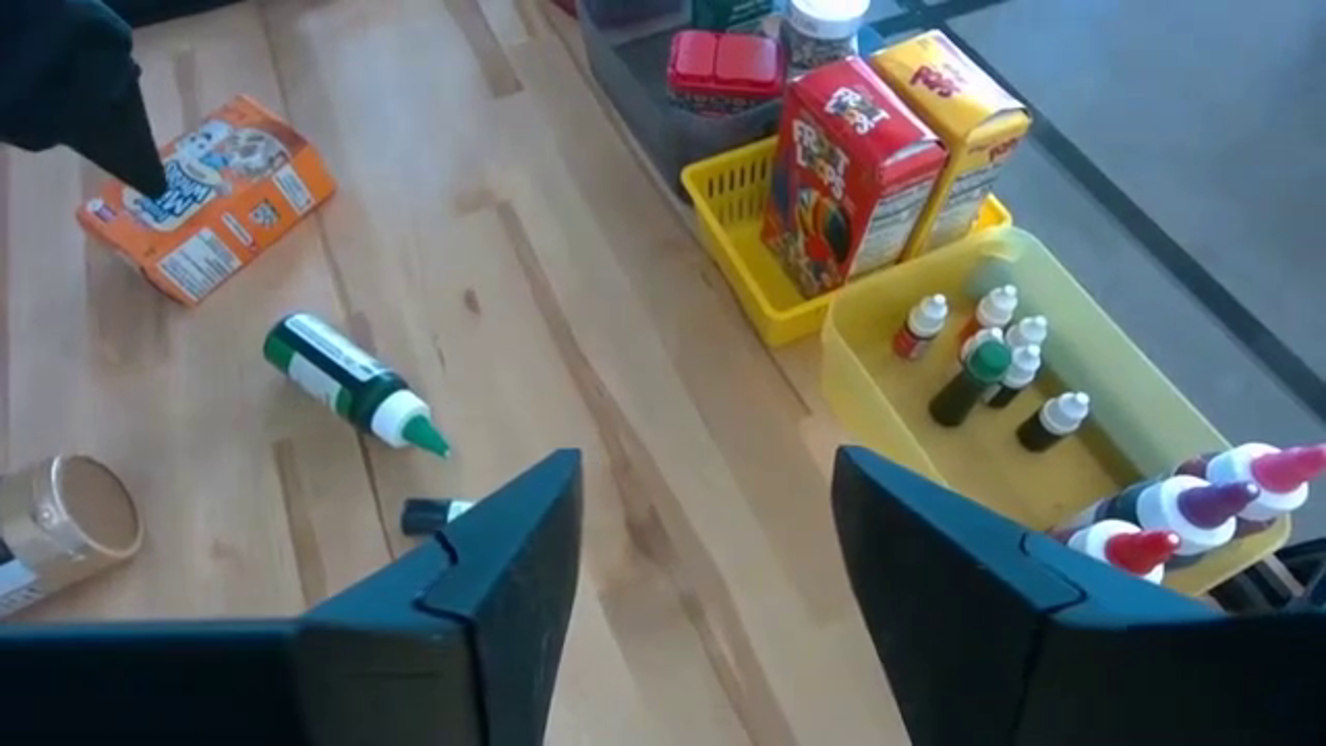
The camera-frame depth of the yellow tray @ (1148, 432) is 32.2 centimeters.
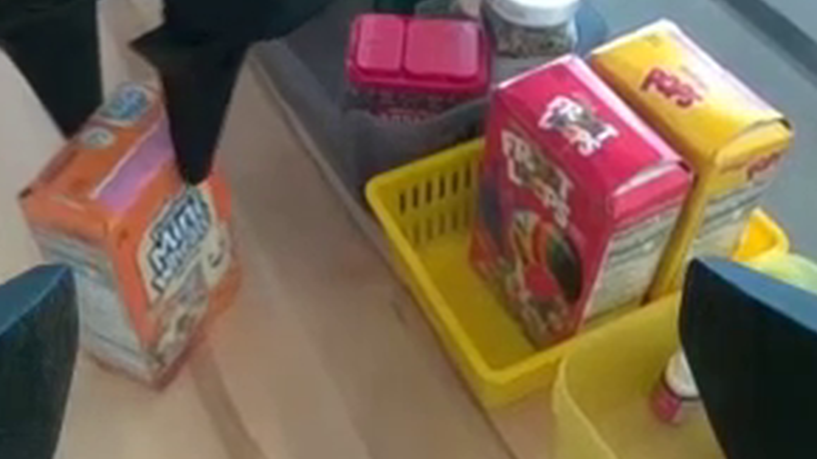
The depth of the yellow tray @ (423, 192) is 43.1 centimeters.
